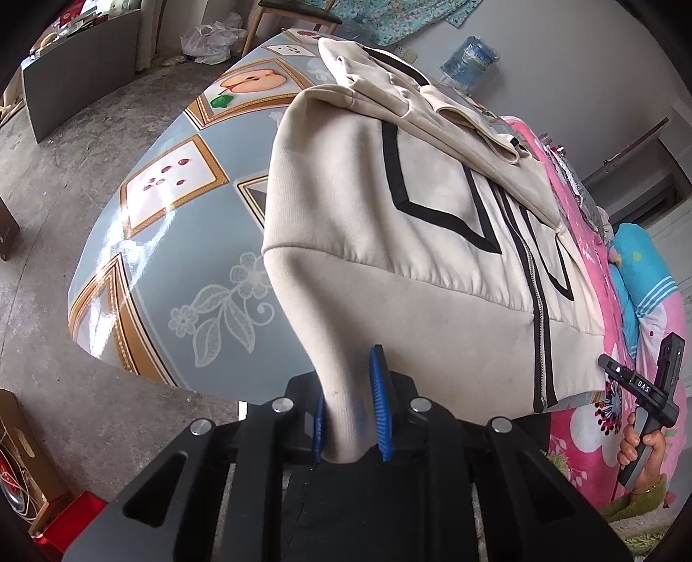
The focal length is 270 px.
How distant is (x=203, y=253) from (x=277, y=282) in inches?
1.71

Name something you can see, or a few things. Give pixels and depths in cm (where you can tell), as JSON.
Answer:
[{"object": "blue-grey fruit-print cloth", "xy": [181, 259], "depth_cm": 10.7}, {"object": "cardboard box", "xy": [26, 466]}, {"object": "plastic bag", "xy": [212, 39]}, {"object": "water jug", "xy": [471, 56]}, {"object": "cream zip-up jacket", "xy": [432, 241], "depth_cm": 16.5}]

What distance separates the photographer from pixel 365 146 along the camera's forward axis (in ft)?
0.588

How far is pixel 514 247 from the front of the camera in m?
0.219

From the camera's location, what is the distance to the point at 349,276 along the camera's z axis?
0.120 metres

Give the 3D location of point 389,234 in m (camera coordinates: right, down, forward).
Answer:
(0.025, -0.032, 0.148)

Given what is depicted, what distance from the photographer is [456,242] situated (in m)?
0.175

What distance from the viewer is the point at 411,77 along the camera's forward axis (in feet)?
0.966

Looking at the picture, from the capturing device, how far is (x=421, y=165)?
212 mm

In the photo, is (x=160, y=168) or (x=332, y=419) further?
(x=160, y=168)

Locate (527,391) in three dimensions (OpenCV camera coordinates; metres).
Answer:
(0.147, 0.081, 0.167)

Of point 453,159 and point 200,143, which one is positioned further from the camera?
point 453,159

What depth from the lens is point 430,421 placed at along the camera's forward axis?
0.066 m

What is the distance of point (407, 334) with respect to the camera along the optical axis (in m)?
0.130

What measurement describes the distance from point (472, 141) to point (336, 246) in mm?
314

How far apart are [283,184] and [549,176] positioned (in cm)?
78.3

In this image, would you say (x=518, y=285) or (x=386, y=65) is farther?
(x=386, y=65)

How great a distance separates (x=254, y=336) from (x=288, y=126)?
12.7cm
